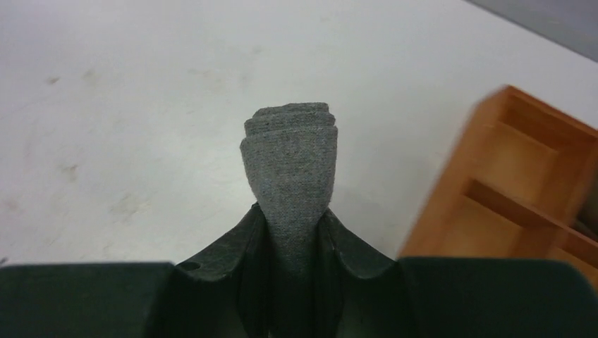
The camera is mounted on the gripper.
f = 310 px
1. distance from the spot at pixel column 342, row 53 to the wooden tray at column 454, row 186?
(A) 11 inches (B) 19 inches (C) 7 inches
C
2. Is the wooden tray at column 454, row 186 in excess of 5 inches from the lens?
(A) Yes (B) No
A
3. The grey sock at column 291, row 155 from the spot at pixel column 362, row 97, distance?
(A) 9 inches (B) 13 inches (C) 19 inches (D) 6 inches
A
